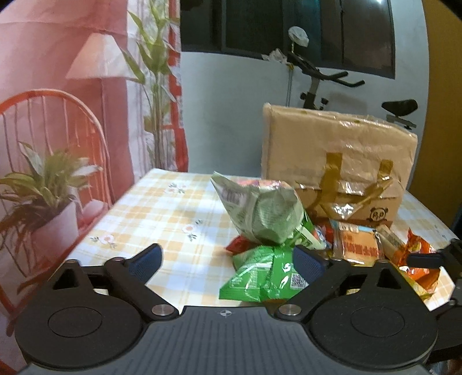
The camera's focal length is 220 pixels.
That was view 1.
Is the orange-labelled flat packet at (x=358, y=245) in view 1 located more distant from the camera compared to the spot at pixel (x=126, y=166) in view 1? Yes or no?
No.

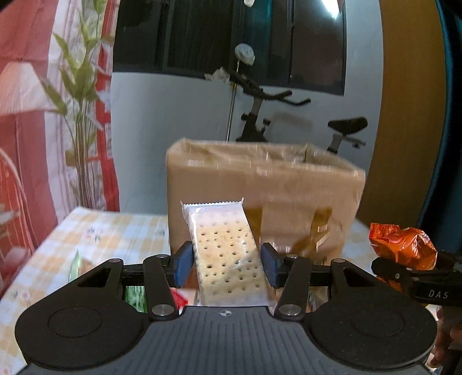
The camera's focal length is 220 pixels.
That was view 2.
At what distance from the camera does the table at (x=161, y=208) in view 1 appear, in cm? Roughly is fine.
46

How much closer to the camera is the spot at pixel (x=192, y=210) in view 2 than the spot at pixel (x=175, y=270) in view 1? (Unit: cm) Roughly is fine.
15

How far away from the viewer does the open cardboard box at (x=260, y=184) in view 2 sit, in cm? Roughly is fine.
26

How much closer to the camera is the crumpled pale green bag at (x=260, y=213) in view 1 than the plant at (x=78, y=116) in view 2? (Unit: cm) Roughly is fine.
26

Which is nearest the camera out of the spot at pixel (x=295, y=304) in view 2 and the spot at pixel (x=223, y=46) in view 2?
spot at pixel (x=295, y=304) in view 2

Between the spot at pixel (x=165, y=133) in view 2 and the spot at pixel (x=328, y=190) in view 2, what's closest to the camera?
spot at pixel (x=328, y=190) in view 2

